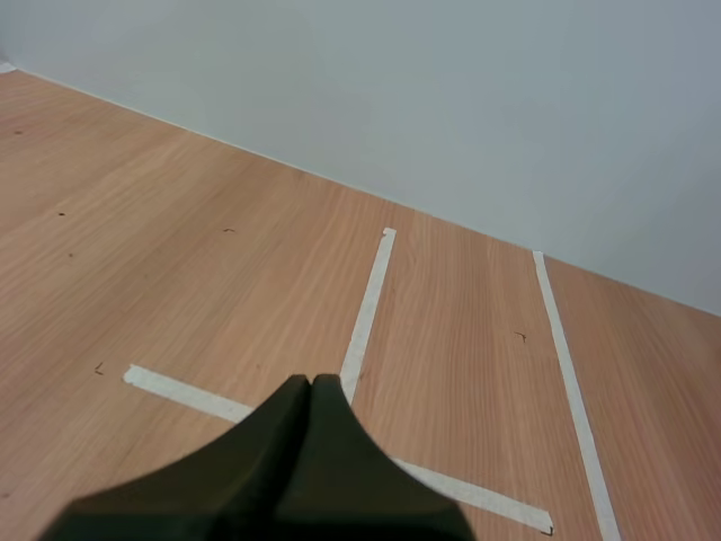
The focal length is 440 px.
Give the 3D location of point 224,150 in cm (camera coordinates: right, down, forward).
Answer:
(-14.9, -13.2, 46.1)

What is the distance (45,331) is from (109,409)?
6.5 cm

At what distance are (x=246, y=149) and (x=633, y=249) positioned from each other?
43.0cm

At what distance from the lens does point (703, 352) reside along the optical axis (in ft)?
1.38

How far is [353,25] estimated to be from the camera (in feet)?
1.26

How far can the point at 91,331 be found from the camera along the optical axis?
0.25 m

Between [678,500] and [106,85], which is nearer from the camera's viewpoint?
[678,500]

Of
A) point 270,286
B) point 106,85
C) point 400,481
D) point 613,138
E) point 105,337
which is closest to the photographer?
point 400,481

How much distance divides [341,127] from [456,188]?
13.4cm

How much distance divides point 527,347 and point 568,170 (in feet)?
0.62

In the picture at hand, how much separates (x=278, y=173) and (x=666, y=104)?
36.5cm

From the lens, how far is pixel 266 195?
1.363ft

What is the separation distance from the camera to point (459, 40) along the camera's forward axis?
37.6cm

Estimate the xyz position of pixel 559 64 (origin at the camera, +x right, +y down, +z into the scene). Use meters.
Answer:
(0.167, -0.181, 0.373)

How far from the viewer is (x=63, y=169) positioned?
359 mm

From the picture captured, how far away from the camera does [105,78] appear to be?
45.9cm

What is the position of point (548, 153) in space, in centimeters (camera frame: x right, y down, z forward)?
(17.6, -11.7, 41.9)

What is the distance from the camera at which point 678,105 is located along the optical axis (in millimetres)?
375

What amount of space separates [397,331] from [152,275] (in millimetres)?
176

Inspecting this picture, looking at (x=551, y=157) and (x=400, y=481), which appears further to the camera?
(x=551, y=157)

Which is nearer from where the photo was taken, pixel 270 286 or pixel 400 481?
pixel 400 481

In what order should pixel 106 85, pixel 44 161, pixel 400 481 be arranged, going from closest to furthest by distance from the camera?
pixel 400 481, pixel 44 161, pixel 106 85

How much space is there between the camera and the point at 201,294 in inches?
11.65
